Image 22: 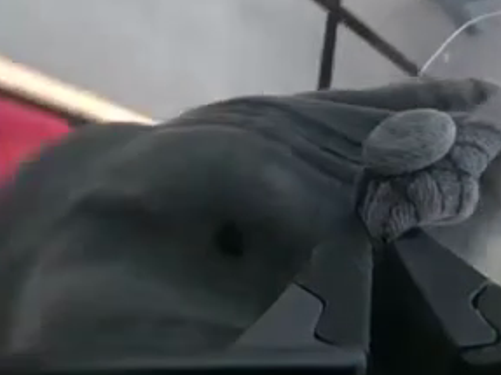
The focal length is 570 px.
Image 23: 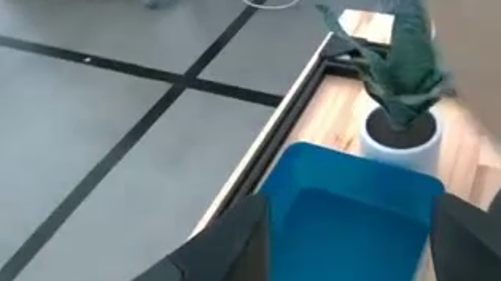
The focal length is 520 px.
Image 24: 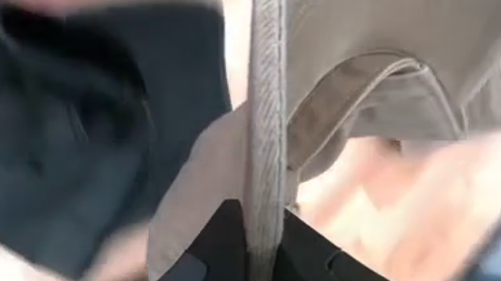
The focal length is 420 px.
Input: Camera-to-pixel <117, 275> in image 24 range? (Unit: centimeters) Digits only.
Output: 32.8
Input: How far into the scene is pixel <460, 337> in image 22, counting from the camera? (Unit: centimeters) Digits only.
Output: 6.1
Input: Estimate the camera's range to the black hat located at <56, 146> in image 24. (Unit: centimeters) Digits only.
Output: 27.8
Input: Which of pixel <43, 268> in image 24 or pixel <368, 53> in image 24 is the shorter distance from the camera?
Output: pixel <368, 53> in image 24
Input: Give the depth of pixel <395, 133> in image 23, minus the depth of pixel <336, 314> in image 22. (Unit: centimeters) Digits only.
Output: 51.3
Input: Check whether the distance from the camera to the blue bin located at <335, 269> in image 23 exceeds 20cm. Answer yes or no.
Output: yes
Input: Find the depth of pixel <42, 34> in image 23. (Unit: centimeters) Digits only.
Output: 299.8
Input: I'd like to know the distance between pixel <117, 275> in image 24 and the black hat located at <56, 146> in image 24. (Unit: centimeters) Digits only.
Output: 12.0
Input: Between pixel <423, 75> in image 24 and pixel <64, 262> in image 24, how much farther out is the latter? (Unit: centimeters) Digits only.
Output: 11.7
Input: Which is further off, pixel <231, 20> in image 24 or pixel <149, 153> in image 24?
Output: pixel <231, 20> in image 24
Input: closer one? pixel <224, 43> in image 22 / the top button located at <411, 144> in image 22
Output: top button located at <411, 144> in image 22
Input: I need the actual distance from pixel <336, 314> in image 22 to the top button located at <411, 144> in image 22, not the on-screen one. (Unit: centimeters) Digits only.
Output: 4.3
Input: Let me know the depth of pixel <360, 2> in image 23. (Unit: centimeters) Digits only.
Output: 271.9
